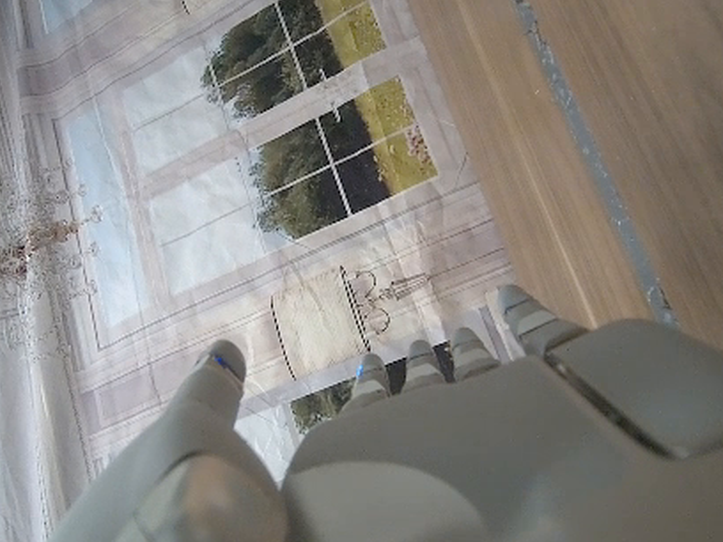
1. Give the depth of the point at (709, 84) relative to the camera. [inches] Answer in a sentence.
That's 6.5in.
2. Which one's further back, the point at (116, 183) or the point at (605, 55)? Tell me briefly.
Probably the point at (116, 183).
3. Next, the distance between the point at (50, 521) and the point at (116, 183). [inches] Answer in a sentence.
It comes to 19.2in.
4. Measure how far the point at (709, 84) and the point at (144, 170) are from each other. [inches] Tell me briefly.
Around 26.3in, point to point.
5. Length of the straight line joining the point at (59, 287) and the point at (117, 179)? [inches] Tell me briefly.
Around 7.4in, point to point.
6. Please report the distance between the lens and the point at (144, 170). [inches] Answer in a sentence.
It's 24.3in away.
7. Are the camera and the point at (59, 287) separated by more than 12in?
yes
